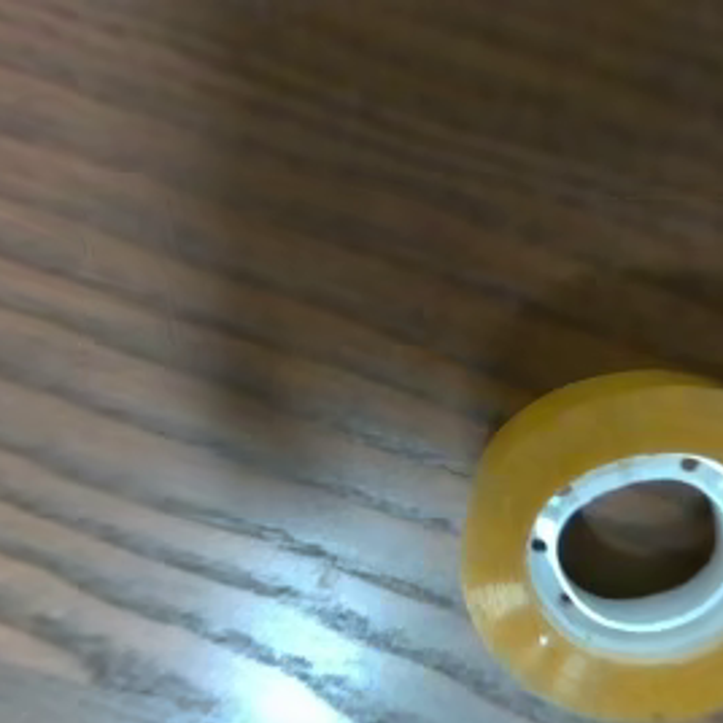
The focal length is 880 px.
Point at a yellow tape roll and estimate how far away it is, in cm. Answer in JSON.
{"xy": [667, 656], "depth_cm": 13.6}
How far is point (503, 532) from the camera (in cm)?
13.3
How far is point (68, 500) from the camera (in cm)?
15.5
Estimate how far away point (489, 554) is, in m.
0.135
